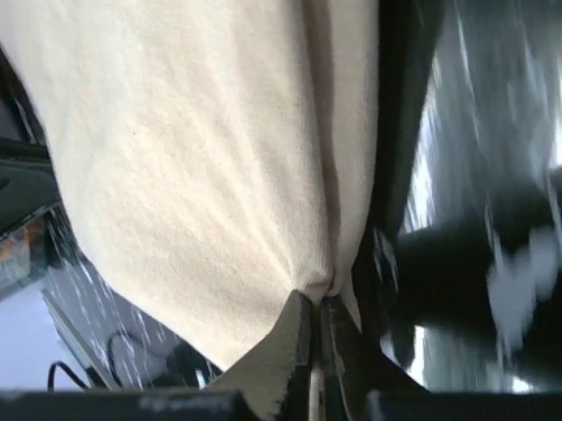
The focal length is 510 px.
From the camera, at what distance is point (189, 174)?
0.168 metres

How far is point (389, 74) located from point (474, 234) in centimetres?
3.9

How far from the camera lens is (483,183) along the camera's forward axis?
99 millimetres

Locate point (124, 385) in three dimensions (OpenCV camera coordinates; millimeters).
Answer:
(-168, 189, 553)

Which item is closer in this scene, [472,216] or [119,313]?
[472,216]

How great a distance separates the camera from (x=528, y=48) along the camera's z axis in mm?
83

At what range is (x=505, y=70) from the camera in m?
0.088

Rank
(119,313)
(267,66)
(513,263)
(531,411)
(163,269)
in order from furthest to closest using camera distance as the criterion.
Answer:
(119,313), (163,269), (267,66), (513,263), (531,411)

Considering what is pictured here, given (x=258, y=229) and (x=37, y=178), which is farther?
(x=37, y=178)

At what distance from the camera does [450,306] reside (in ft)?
0.387

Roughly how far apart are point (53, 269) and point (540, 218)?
2.068 ft

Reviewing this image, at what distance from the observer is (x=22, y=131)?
0.444 metres

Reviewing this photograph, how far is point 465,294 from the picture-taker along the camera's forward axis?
11.3 centimetres

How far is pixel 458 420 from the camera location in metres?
0.031

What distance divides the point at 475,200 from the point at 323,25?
49 millimetres

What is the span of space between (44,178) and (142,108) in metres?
0.122

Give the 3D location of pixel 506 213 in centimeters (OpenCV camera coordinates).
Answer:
(4.4, 0.1, 9.7)

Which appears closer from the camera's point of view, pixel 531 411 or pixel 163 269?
pixel 531 411

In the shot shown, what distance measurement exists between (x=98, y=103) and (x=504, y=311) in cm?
16.5

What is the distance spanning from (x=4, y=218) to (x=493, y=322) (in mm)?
252

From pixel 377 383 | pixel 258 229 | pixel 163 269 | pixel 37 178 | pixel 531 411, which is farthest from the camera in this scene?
pixel 37 178

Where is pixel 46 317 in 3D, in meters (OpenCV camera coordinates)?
(-0.389, 0.180, 0.870)

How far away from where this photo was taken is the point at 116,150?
19.9 centimetres
